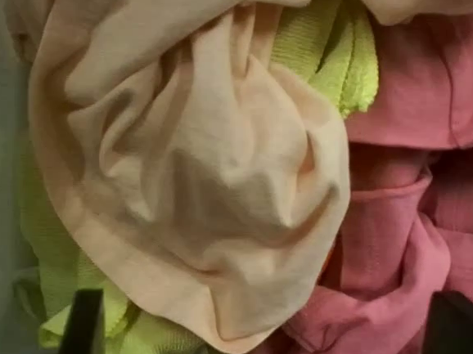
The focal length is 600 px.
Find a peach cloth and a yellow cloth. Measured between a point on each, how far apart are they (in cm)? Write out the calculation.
Peach cloth: at (189, 141), depth ~ 22.6 cm
Yellow cloth: at (324, 47), depth ~ 24.6 cm
Gap across the image ~ 7.0 cm
Depth gap = 24.6 - 22.6 = 2.0 cm
Distance = sqrt(gap across the image**2 + depth gap**2) = sqrt(7.0**2 + 2.0**2) = 7.3 cm
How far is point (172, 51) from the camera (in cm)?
23.4
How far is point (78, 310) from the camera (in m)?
0.142
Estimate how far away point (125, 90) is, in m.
0.235
